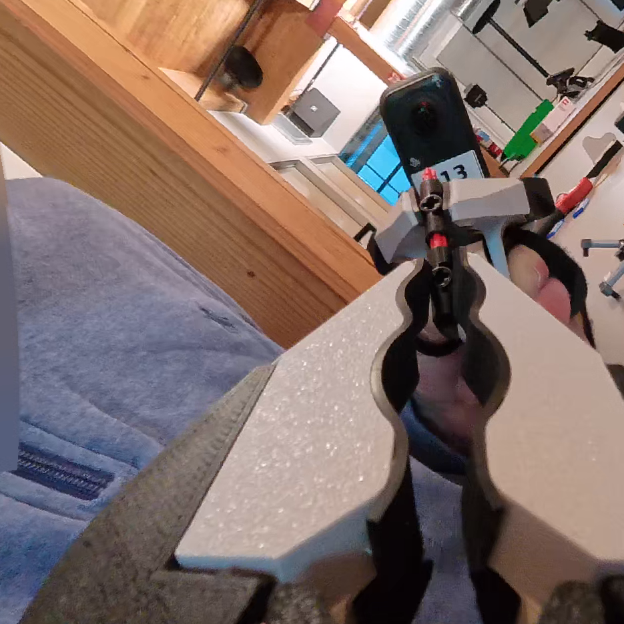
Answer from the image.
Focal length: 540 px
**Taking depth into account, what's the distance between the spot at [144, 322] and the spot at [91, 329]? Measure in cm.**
Close to 2.6 centimeters.

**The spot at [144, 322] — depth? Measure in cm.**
About 31.5 centimeters.

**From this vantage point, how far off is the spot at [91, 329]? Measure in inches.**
I'd say 11.8 inches.

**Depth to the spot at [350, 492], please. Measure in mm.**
The spot at [350, 492] sits about 72 millimeters away.

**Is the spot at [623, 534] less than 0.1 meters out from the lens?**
Yes

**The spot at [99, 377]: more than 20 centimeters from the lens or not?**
Yes

